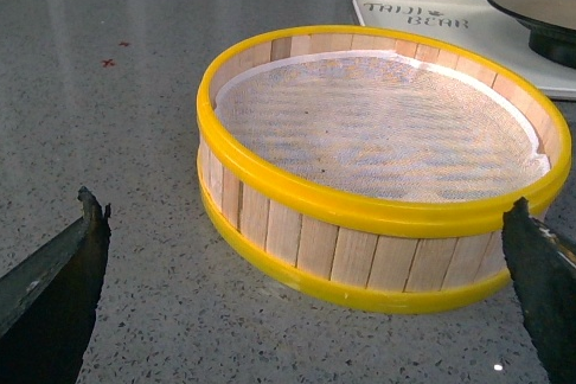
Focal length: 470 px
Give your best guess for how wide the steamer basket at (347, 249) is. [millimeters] 176 mm
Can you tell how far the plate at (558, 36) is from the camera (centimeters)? 47.4 cm
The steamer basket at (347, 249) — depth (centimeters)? 21.6 cm
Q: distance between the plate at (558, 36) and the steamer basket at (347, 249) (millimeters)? 396 mm
